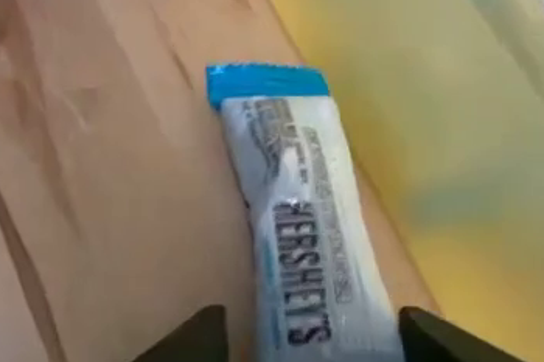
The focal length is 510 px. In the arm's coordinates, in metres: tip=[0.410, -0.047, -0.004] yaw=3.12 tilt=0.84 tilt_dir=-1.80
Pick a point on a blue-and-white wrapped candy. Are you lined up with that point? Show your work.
Blue-and-white wrapped candy: pixel (302, 308)
Going straight down, the gripper lands at: (323, 335)
Error right in the picture: about -0.007 m
Error up in the picture: about 0.003 m
Picture right, in the arm's axes = (cos(yaw), sin(yaw)) = (cos(3.12), sin(3.12)) = (-1.000, 0.022)
Picture up, in the arm's axes = (-sin(yaw), cos(yaw)) = (-0.022, -1.000)
Move = error right * picture right + error up * picture up = -0.007 * (-1.000, 0.022) + 0.003 * (-0.022, -1.000) = (0.007, -0.003) m
Target = tip + move = (0.410, -0.047) + (0.007, -0.003) = (0.417, -0.050) m
Length of the move = sqrt(0.007^2 + (-0.003)^2) = 0.008 m
Lined up (within 0.02 m)? 0.008 < 0.02, so yes
